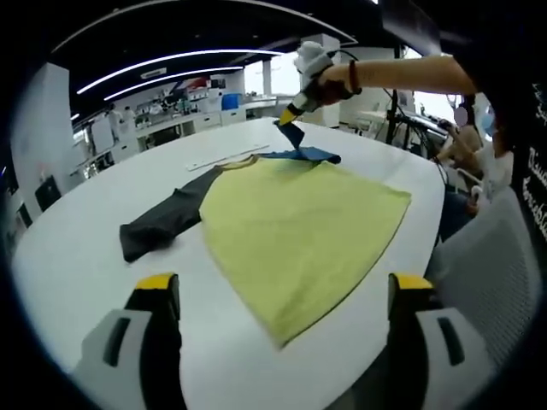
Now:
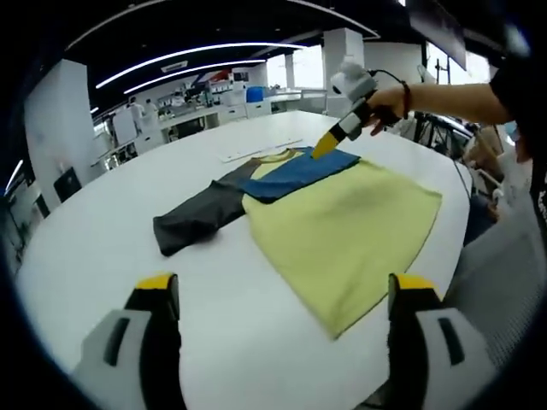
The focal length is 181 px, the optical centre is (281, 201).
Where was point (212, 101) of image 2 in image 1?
[189, 108]
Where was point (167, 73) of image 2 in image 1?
[147, 80]
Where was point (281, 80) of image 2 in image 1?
[258, 87]
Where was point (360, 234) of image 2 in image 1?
[315, 238]
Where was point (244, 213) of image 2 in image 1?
[200, 220]
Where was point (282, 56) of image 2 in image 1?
[260, 63]
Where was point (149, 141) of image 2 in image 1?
[125, 149]
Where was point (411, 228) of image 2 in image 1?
[374, 230]
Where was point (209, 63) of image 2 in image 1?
[188, 70]
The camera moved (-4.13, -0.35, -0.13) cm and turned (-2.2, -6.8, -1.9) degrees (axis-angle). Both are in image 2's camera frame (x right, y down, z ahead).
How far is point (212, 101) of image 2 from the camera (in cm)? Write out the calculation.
In image 1: (189, 108)
Lens distortion: too large to triangulate
Depth ≈ 500.5 cm
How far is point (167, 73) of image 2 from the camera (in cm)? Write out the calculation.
In image 1: (147, 80)
Lens distortion: too large to triangulate
Depth ≈ 424.9 cm
